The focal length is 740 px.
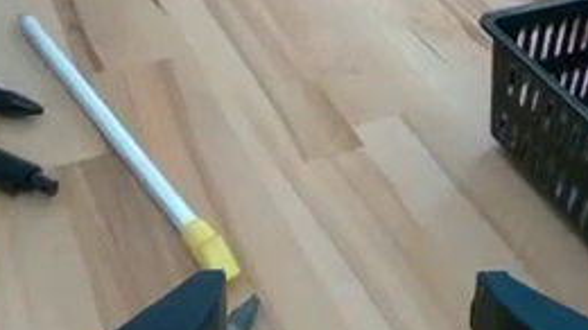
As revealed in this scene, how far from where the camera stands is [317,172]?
0.283m

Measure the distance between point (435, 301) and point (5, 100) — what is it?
0.182 metres

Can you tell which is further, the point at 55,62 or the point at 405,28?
the point at 405,28

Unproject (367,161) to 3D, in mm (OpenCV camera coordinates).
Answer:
(29, -1, 291)

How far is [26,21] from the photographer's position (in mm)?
332

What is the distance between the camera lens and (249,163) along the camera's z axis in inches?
11.21

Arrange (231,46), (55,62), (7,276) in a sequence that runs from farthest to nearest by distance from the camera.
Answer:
(231,46)
(55,62)
(7,276)

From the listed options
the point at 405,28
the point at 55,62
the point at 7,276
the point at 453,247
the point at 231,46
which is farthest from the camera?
the point at 405,28

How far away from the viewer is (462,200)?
0.279m

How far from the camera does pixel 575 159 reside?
24.8 centimetres

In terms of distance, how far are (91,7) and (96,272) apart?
159 mm

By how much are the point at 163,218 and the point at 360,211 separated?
71 millimetres

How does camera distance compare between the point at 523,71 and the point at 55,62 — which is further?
the point at 55,62

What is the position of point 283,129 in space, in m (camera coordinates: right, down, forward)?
(-0.004, -0.014, 0.301)

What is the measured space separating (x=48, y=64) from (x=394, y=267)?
0.174 metres

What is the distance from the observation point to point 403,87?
32.7 centimetres

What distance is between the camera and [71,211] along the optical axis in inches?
10.27

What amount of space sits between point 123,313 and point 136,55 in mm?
137

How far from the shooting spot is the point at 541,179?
0.275 meters

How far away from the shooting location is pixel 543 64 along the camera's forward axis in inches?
11.56

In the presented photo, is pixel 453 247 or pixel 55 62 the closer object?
pixel 453 247

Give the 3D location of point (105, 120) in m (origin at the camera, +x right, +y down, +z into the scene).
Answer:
(-0.074, -0.017, 0.288)

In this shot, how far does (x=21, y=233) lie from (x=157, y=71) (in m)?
0.101
